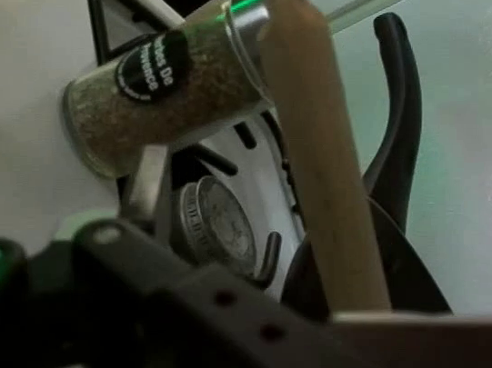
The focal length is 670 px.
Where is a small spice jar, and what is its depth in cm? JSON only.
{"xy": [177, 88], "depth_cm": 23.4}
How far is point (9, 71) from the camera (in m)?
0.237
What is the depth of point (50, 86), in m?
0.257
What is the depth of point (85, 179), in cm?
25.0
